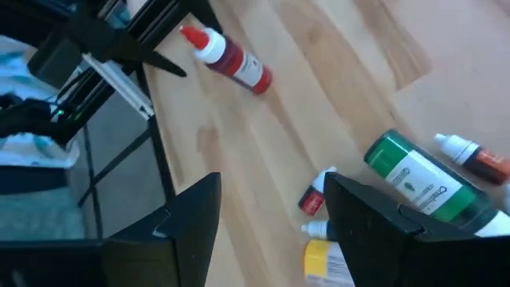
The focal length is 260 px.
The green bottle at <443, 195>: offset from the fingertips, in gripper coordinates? 4.4 inches to the right, 1.4 inches down, 1.9 inches forward.
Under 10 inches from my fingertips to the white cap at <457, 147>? Yep.
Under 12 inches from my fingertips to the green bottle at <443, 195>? Yep.
